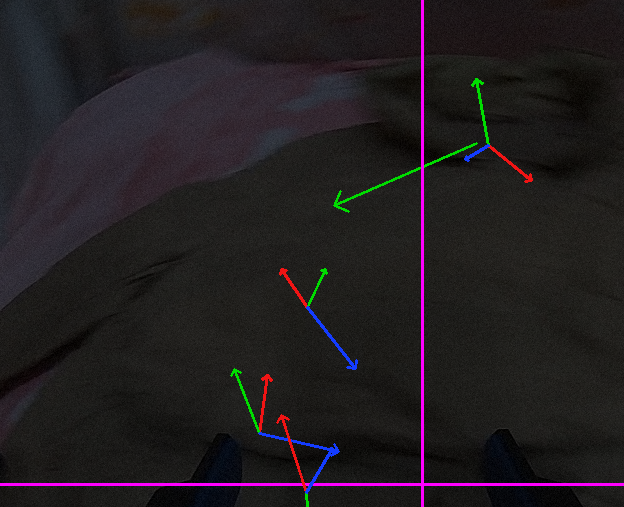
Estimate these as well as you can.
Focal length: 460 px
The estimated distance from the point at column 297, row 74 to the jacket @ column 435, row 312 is 0.491 m.
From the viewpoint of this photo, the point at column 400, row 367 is 0.200 m away.
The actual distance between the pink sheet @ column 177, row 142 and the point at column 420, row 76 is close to 0.288 m.
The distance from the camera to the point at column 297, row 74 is 0.608 m.
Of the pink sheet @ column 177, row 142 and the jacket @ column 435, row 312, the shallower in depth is the jacket.
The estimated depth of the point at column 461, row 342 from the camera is 0.200 m.
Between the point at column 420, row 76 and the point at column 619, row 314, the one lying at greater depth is the point at column 420, row 76.
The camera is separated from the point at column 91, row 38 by 0.606 m.
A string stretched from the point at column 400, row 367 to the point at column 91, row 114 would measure 0.612 m.
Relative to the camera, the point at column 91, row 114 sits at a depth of 0.607 m.
